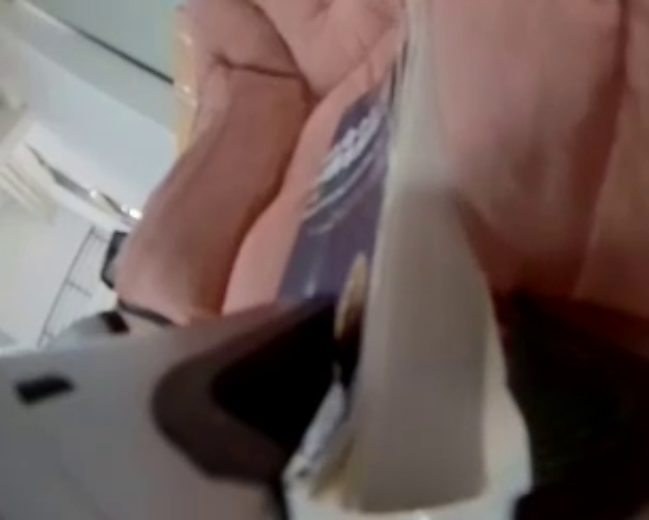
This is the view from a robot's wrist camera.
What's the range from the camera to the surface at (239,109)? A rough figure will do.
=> 417 millimeters
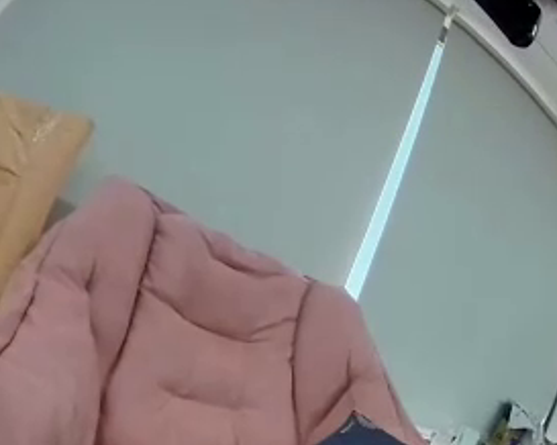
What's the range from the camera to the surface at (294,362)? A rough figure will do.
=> 582 millimeters
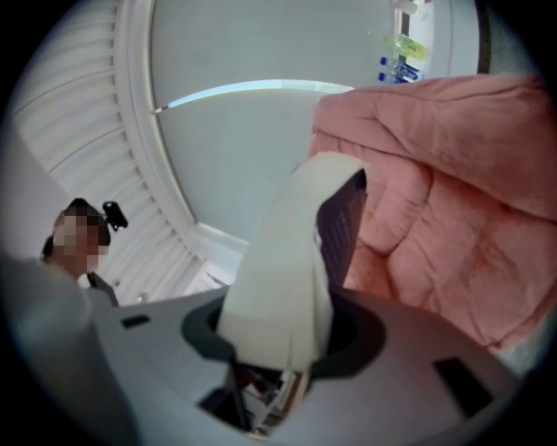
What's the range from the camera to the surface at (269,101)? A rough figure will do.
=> 651 millimeters
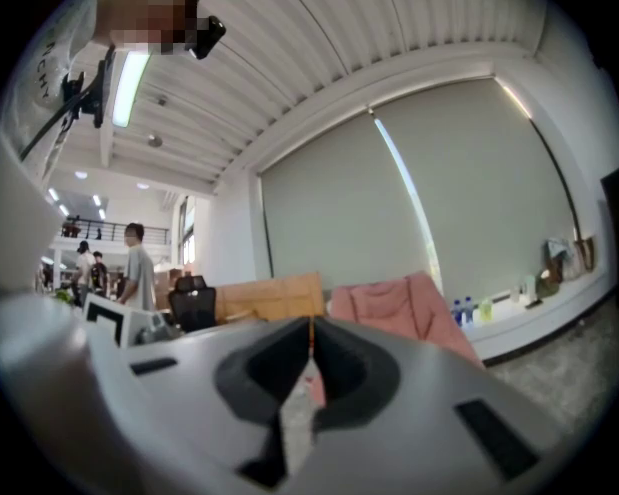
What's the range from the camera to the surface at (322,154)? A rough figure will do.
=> 1527 millimeters
